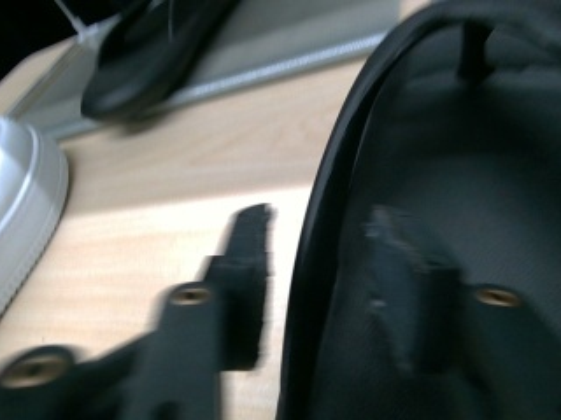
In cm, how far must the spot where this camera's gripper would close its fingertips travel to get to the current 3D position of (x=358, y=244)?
4.5

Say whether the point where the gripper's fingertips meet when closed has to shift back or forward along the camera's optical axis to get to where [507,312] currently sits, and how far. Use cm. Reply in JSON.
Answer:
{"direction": "back", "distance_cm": 4.9}

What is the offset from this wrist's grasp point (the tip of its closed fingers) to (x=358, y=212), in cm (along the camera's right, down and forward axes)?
(2.3, -0.5, 5.2)

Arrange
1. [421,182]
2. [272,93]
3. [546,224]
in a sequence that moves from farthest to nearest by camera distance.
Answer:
[272,93] > [421,182] > [546,224]

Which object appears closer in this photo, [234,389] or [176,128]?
[234,389]

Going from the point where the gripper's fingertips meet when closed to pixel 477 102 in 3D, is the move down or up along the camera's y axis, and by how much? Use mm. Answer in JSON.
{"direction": "up", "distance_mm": 54}

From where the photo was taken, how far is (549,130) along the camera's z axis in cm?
13.7

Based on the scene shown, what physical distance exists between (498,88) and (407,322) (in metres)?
0.137

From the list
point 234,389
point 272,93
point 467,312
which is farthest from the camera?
point 272,93

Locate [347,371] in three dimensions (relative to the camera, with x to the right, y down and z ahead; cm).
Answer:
(1.9, 4.7, 10.9)

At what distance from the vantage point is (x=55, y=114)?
38.8 centimetres

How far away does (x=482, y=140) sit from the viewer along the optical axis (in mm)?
157

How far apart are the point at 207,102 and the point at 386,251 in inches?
9.14

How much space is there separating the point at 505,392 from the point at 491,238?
0.080 meters

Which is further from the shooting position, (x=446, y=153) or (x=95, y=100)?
(x=95, y=100)

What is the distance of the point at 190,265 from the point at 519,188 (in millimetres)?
143

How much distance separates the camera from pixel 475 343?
59 millimetres

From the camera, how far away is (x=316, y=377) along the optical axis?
4.51 inches

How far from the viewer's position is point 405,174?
16.6 cm

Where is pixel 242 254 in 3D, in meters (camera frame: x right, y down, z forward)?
(-0.008, 0.009, 0.080)

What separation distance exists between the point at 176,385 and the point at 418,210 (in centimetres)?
12.3

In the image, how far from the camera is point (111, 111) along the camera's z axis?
273mm

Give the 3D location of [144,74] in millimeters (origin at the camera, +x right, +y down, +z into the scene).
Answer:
(-97, -97, 272)

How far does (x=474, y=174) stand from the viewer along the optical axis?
147mm

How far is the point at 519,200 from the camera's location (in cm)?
12.4

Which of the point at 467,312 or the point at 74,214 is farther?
the point at 74,214

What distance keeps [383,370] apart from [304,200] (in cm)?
9.5
